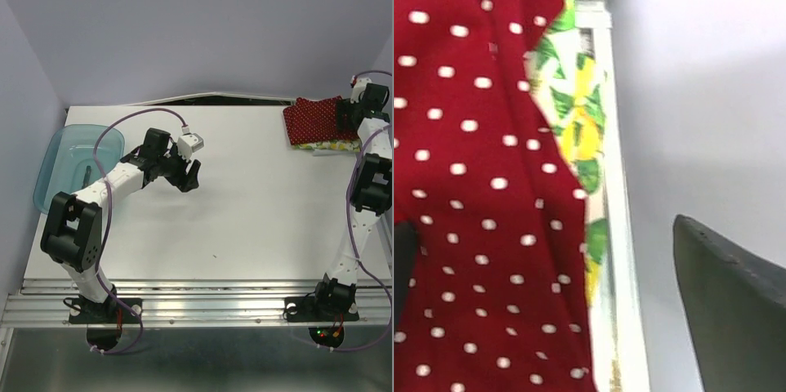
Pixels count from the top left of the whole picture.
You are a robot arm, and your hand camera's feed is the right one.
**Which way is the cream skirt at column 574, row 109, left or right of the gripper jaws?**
Right.

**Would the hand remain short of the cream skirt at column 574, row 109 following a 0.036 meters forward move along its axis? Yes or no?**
Yes.

